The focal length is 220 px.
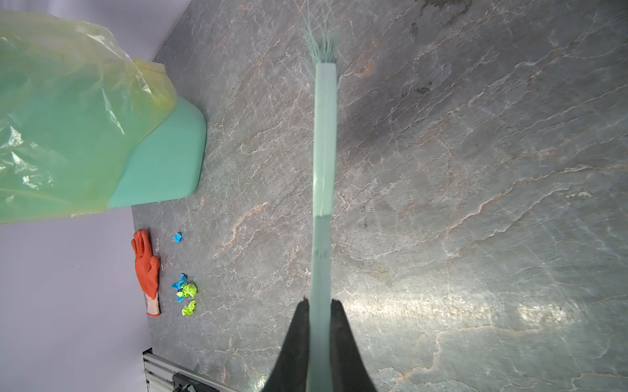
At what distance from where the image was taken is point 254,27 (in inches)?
13.37

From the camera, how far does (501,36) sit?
18.0 cm

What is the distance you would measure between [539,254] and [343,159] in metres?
0.19

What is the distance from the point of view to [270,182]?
336 millimetres

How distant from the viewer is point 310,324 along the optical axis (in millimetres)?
79

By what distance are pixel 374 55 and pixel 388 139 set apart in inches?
3.45

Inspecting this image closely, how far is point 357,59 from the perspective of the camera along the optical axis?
0.25 meters

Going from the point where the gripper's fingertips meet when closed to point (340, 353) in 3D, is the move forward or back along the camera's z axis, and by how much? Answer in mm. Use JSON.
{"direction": "back", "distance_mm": 28}

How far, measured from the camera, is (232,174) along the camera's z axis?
0.39 meters

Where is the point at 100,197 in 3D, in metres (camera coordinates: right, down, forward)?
(-0.321, 0.012, 0.325)

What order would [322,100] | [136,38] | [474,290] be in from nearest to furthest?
1. [322,100]
2. [474,290]
3. [136,38]

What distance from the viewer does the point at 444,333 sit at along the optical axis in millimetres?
214

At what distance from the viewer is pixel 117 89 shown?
0.29 m

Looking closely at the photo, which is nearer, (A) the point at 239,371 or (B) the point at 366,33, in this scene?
(B) the point at 366,33

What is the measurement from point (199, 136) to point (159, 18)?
28.4cm

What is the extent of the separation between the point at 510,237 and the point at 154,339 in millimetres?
859

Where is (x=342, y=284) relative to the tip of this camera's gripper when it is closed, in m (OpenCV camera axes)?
(0.032, 0.060, 0.180)

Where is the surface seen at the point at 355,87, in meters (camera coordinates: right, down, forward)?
(0.043, -0.109, 0.253)

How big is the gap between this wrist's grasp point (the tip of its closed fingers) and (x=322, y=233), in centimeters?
3.2

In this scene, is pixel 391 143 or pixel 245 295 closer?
pixel 391 143

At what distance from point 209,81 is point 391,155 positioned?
1.209ft

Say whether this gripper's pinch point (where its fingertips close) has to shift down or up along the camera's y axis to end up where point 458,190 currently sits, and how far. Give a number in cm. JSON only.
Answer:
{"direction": "up", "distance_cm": 4.9}

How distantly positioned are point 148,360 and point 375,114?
0.91 meters

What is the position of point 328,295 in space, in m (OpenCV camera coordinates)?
(0.004, 0.039, 0.086)

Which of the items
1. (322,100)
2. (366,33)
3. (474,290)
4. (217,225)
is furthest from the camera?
(217,225)

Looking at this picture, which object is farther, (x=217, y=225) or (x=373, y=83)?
(x=217, y=225)

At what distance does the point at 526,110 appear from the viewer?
174 mm
